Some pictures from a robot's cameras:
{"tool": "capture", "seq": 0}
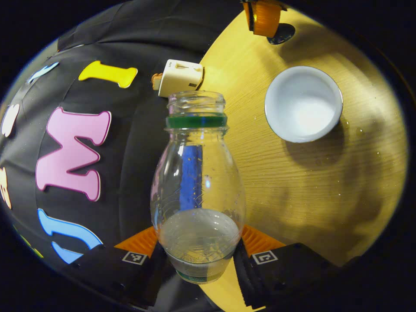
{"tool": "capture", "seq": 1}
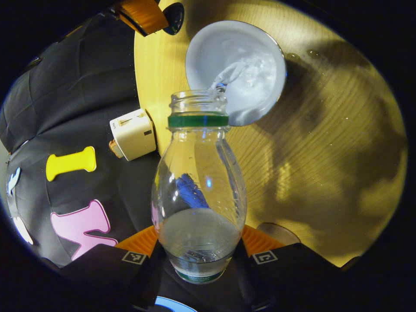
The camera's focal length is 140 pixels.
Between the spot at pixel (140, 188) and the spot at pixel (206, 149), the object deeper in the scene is the spot at pixel (140, 188).
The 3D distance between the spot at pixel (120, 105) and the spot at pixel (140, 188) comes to 0.471 metres.
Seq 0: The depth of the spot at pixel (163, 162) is 0.077 metres.
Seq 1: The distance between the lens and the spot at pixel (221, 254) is 0.073 metres.
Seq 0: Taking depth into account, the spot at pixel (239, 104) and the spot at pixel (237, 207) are 0.219 metres apart.
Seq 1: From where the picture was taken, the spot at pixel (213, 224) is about 0.071 metres away.
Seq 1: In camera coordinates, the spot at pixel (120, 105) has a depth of 0.543 metres.
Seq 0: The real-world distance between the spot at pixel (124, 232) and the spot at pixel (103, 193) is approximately 0.165 metres.
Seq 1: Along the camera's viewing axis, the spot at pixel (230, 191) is 0.074 metres out.
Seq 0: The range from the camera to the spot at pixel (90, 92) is 0.347 metres.
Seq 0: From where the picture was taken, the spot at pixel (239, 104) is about 0.238 metres away.
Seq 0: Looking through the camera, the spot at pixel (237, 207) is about 0.081 metres away.
